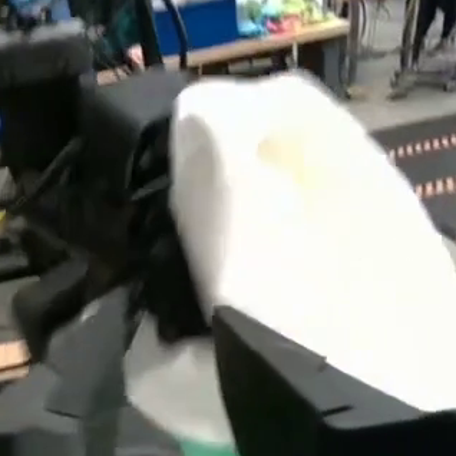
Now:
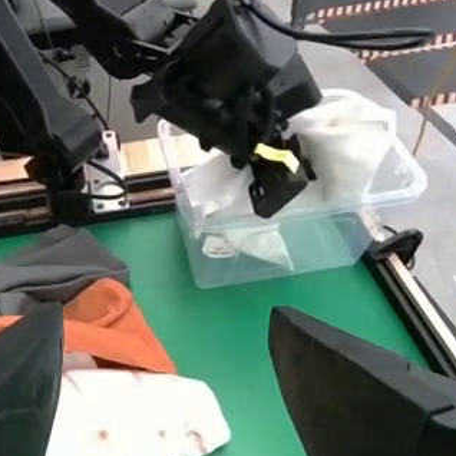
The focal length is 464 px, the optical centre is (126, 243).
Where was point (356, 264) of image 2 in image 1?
hidden
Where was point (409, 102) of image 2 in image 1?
[455, 240]
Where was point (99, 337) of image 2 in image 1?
out of view
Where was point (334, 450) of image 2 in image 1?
on the gripper
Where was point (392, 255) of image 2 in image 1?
out of view
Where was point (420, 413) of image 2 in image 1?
on the gripper
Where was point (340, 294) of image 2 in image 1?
out of view
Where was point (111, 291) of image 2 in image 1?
out of view
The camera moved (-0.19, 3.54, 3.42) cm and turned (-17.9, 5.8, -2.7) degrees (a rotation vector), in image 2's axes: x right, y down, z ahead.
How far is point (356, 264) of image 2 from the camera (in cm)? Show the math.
Same point in image 1: hidden, so can't triangulate
Depth by eye: about 58.6 cm
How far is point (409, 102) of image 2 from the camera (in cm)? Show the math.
Same point in image 1: (455, 240)
Lens distortion: small
Without the rotation = (455, 240) rotated by (17.9, -5.8, 2.7) degrees = (405, 110)
Disparity in y = 110 - 102 = 8 px, too small to triangulate
Depth by eye: about 225.8 cm
